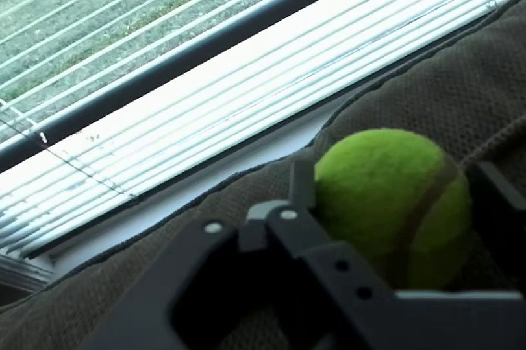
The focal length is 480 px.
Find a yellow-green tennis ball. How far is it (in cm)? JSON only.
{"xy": [388, 213], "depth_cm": 15.0}
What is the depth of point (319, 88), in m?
0.60
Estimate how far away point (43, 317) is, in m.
0.23
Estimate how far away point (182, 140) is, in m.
0.59
